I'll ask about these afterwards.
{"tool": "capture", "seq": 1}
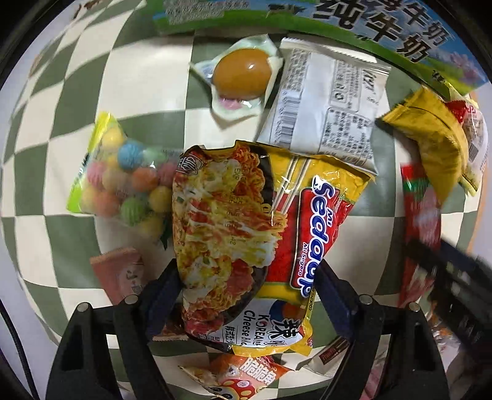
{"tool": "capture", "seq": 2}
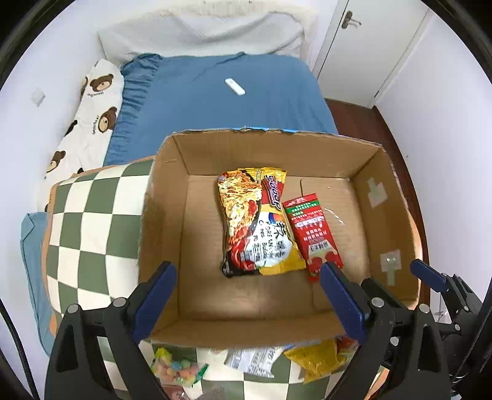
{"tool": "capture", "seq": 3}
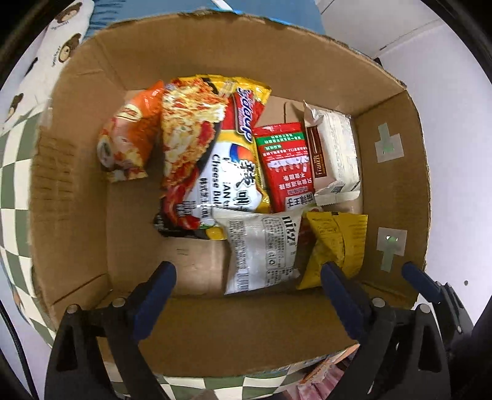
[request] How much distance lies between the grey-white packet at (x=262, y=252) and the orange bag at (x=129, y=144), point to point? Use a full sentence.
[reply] The grey-white packet at (x=262, y=252) and the orange bag at (x=129, y=144) sit about 5.6 inches from each other.
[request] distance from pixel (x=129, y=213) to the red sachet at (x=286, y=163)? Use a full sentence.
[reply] The real-world distance between pixel (x=129, y=213) and the red sachet at (x=286, y=163) is approximately 6.7 inches.
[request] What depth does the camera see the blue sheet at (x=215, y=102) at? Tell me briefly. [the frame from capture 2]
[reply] The depth of the blue sheet at (x=215, y=102) is 32.5 inches.
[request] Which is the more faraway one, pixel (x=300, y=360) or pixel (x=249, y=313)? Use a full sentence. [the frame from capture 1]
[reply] Comparing pixel (x=300, y=360) with pixel (x=249, y=313), the object at greater depth is pixel (x=300, y=360).
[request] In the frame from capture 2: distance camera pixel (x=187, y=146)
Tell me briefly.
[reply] Pixel (x=187, y=146) has a depth from the camera of 9.8 inches.
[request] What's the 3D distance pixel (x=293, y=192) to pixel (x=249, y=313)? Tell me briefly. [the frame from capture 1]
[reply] Between pixel (x=293, y=192) and pixel (x=249, y=313), the distance is 2.6 inches.
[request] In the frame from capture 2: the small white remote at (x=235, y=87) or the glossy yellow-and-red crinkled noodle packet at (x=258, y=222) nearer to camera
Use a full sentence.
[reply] Of the small white remote at (x=235, y=87) and the glossy yellow-and-red crinkled noodle packet at (x=258, y=222), the shallower in depth is the glossy yellow-and-red crinkled noodle packet.
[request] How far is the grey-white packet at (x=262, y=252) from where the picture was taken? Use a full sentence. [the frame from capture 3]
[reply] The z-distance from the camera to the grey-white packet at (x=262, y=252) is 6.3 inches.
